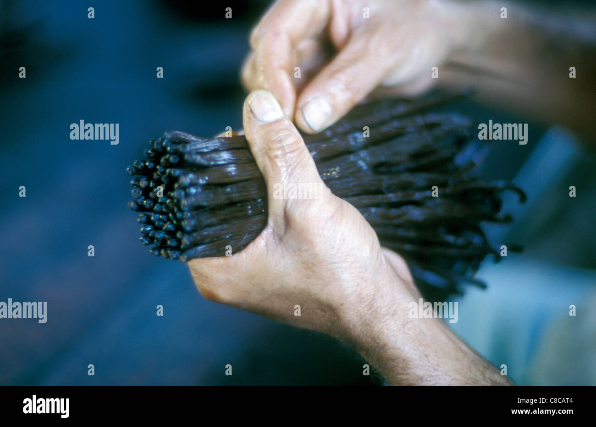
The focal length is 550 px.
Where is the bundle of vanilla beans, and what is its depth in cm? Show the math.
Location: (357, 168)
Opposite edges: (133, 188), (521, 191)
Size in pixels = √((521 − 133)² + (191 − 188)²) = 388 px
True size ≈ 18.0 cm
Distance = focal length × true size / size in pixels = 550 × 18.0 / 388 = 25.5 cm
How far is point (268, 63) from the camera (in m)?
0.256
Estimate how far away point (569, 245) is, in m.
0.351
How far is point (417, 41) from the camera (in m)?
0.293
